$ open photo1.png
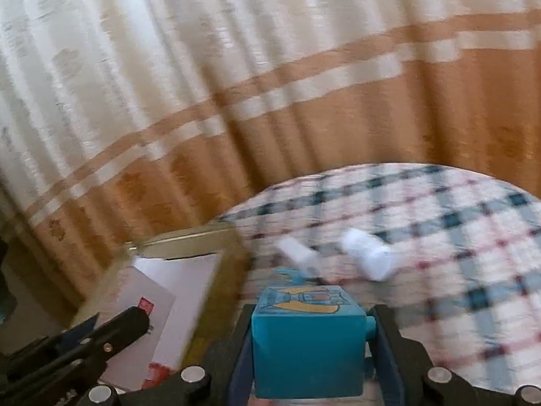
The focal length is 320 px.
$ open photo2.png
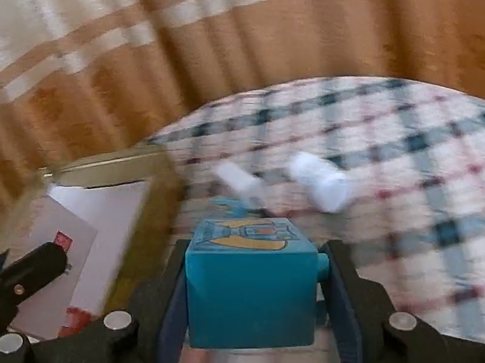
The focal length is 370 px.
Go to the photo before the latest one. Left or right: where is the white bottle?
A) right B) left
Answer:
A)
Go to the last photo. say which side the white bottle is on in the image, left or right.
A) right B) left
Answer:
A)
